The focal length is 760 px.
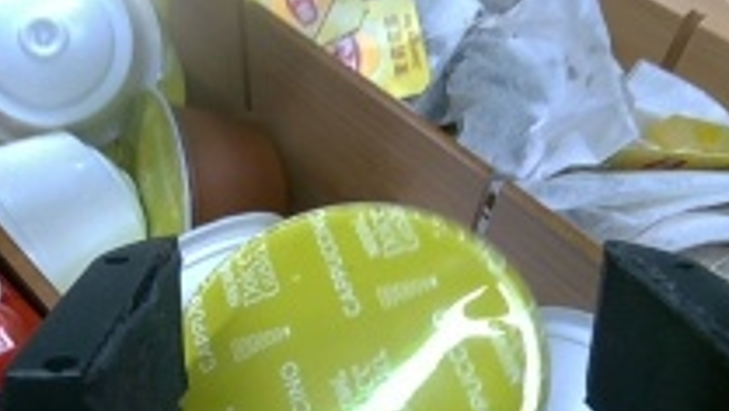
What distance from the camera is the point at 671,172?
0.461 feet

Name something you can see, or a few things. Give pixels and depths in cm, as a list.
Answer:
- yellow-green foil-topped coffee capsule (361,384): 9.9 cm

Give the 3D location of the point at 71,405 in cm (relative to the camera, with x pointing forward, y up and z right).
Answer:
(6.1, -1.7, -2.4)

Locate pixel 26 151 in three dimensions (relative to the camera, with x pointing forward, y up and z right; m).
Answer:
(0.155, 0.011, -0.071)

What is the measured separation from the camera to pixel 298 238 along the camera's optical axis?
11.5 centimetres

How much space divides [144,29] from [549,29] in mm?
93

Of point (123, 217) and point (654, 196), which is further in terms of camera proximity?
point (123, 217)

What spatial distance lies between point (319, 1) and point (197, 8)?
0.030 meters

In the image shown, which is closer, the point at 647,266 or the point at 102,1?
the point at 647,266

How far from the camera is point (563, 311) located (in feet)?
0.454

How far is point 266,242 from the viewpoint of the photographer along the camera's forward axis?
115mm

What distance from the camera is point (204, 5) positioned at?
0.577ft

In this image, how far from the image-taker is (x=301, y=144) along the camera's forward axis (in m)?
0.176

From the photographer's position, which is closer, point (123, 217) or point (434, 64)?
point (123, 217)

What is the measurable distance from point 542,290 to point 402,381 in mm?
51

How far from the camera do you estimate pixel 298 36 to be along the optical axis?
159mm

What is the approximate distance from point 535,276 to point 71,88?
0.342 feet

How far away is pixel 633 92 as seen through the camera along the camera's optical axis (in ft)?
0.522
